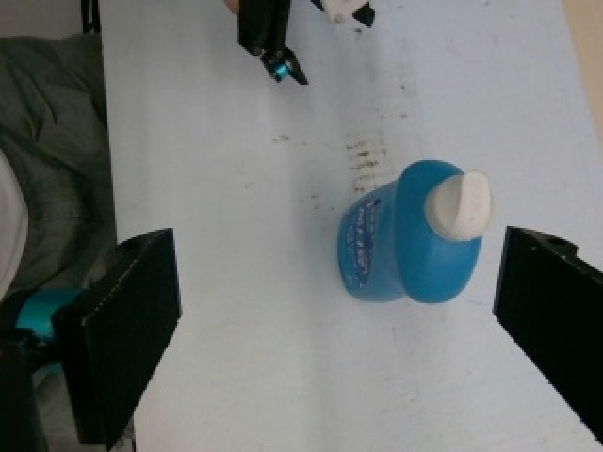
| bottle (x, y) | (404,242) |
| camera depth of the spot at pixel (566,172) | 43 centimeters. |
